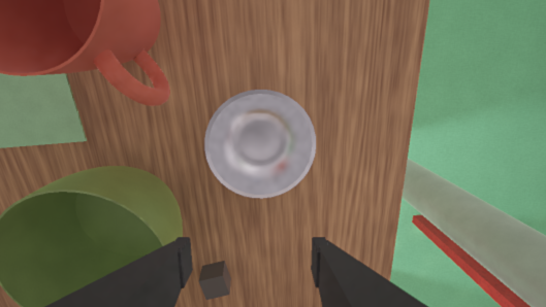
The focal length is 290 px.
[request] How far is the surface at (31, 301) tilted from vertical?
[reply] 0°
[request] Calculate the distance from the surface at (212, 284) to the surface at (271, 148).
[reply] 0.137 m
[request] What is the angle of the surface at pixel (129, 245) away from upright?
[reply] 90°
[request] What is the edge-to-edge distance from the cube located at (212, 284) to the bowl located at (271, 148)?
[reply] 0.085 m
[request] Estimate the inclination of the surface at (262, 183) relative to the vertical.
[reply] 30°
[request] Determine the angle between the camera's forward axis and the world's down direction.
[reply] 16°
